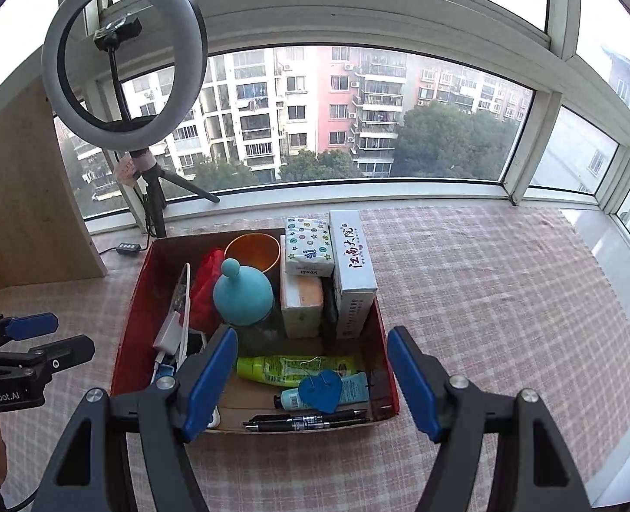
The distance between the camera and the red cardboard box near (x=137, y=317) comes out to 268 mm.
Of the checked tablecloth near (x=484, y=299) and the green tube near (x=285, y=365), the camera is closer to the green tube.
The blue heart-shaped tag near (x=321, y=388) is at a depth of 276 mm.
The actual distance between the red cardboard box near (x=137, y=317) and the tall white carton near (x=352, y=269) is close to 261 mm.
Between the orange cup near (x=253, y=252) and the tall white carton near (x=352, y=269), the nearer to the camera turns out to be the tall white carton.
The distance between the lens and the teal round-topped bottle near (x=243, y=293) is 250 mm.
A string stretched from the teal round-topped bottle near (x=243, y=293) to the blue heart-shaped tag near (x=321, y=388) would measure 140 mm.
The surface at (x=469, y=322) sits 353 mm from the camera.
